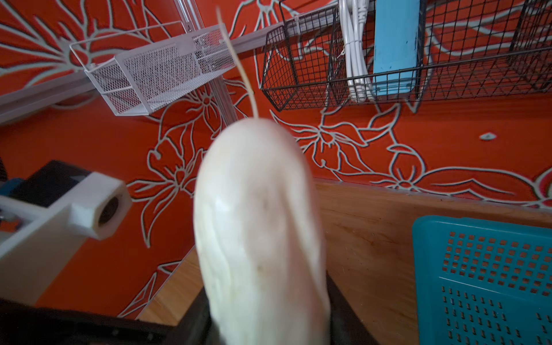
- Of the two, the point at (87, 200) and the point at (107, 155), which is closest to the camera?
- the point at (87, 200)
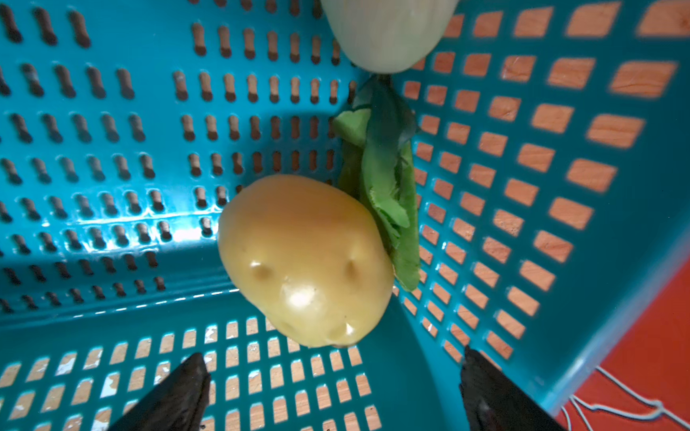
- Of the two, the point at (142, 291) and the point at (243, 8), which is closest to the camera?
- the point at (243, 8)
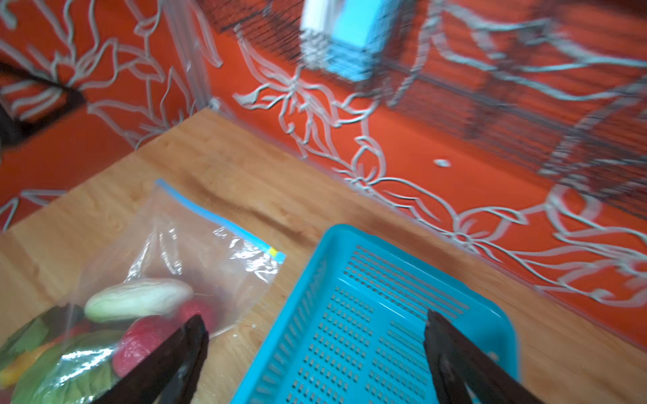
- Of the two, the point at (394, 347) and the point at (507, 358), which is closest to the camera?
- the point at (507, 358)
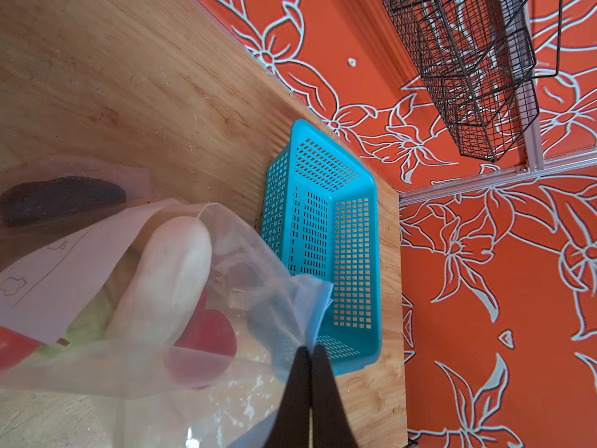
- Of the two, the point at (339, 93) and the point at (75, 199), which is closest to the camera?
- the point at (75, 199)
